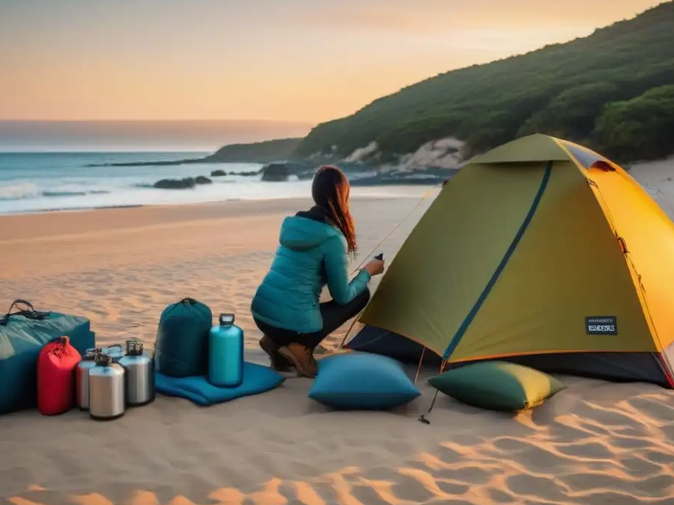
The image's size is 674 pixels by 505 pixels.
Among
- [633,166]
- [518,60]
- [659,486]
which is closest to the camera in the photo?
[659,486]

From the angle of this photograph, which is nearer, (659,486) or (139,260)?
(659,486)

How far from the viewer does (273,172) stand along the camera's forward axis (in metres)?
39.2

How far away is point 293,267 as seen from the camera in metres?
4.77

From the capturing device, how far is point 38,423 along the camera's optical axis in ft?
13.3

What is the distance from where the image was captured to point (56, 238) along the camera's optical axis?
13.7 metres

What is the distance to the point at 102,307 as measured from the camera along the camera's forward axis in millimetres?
7161

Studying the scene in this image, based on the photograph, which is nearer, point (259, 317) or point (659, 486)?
point (659, 486)

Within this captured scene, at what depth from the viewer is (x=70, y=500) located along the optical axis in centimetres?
320

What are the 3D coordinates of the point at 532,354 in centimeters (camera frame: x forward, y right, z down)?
(486, 138, 72)

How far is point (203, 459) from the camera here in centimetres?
365

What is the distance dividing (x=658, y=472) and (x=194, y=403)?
8.91 ft

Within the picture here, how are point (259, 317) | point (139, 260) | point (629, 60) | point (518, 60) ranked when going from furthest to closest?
point (518, 60), point (629, 60), point (139, 260), point (259, 317)

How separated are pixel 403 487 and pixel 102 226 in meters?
14.1

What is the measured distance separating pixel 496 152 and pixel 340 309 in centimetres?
177

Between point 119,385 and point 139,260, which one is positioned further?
point 139,260

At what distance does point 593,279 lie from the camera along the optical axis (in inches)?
192

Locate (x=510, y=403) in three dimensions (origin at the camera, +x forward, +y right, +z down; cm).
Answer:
(418, 105, 92)

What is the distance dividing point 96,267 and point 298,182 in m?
27.5

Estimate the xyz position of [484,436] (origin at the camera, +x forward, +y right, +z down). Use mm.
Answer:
(3964, 852, 1058)

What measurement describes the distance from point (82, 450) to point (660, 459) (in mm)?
3100

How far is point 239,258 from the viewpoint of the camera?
10637 millimetres

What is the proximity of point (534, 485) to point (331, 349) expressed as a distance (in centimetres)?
250
